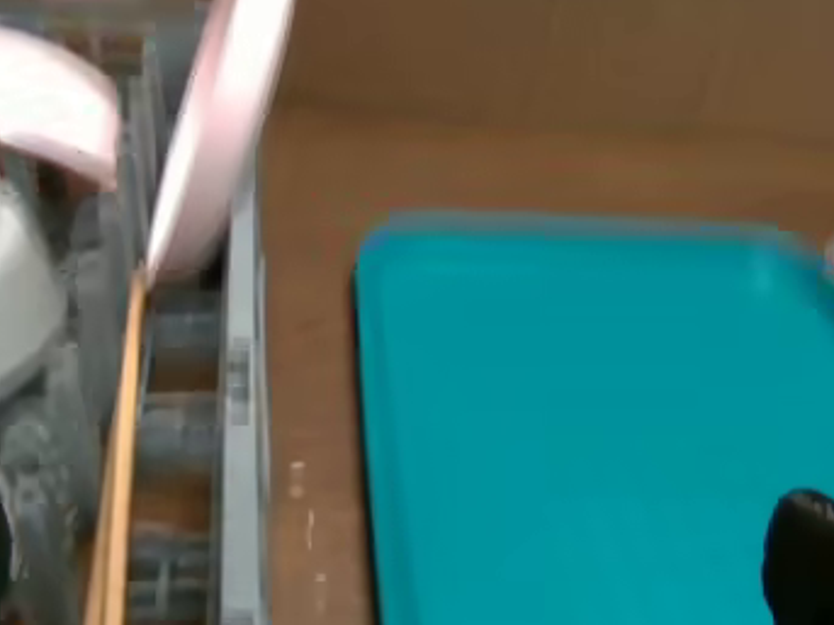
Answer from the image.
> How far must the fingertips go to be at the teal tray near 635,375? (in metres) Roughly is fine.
0.35 m
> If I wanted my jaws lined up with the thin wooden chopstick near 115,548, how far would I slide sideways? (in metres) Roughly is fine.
0.09 m to the left
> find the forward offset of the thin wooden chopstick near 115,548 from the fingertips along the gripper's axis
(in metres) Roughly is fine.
0.12 m
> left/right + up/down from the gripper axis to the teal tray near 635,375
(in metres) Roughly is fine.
0.13 m to the right; 0.17 m down
